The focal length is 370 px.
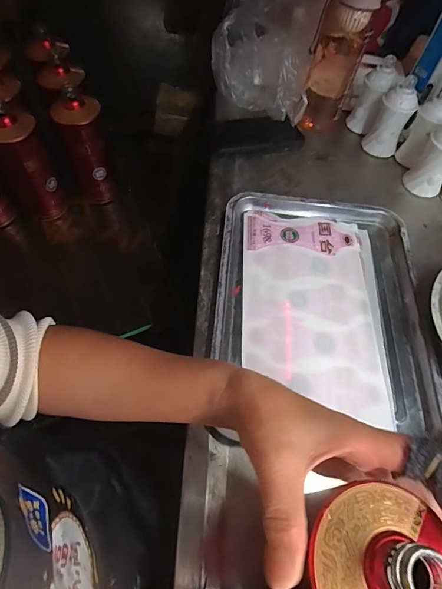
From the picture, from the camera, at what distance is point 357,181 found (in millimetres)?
615

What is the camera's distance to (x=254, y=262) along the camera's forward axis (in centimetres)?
49.5

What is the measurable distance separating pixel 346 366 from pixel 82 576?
0.317 m

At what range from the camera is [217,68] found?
67.8 cm

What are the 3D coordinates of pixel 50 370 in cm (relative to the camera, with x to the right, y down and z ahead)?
(-14.3, 6.4, 31.2)

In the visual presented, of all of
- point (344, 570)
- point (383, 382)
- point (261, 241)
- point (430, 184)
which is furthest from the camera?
point (430, 184)

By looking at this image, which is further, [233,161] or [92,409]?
[233,161]

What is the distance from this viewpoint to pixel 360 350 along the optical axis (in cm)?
43.7

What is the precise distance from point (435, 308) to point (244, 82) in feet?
1.654

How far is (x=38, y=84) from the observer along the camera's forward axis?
0.647 m

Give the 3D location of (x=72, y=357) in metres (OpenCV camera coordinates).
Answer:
(-0.123, 0.052, 0.308)

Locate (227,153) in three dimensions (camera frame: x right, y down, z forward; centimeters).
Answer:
(1.1, -23.0, 60.4)

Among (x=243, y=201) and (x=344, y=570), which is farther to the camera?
(x=243, y=201)

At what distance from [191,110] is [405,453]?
2.693ft

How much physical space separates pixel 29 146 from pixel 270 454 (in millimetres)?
593

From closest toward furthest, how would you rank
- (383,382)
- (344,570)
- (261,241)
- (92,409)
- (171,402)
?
(344,570) < (171,402) < (92,409) < (383,382) < (261,241)

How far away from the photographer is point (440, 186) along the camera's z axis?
58.6 cm

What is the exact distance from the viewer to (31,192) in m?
0.664

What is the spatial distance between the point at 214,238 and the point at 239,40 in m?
0.386

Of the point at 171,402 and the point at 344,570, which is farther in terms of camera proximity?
the point at 171,402

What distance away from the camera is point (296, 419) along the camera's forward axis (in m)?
0.226

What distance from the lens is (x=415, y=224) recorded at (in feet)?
1.821

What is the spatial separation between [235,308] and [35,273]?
1.754 ft
